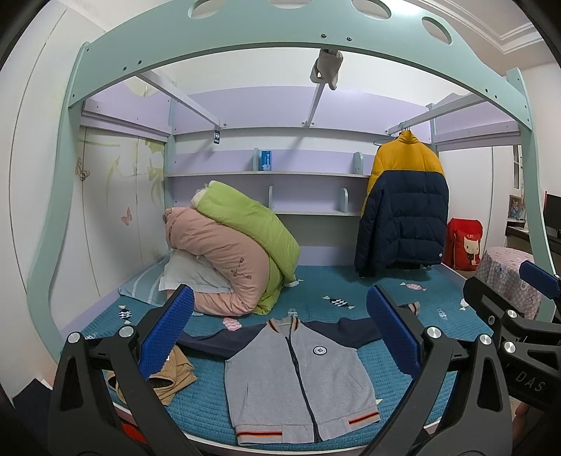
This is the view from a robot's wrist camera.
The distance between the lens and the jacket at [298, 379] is twenty-two inches.
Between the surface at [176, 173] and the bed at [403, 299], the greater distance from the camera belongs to the surface at [176, 173].
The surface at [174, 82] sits forty-six inches from the camera.
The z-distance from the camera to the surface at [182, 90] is forty-seven inches.
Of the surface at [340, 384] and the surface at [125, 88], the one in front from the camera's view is the surface at [340, 384].
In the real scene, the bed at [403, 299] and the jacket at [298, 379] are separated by twenty-eight inches, point to point.
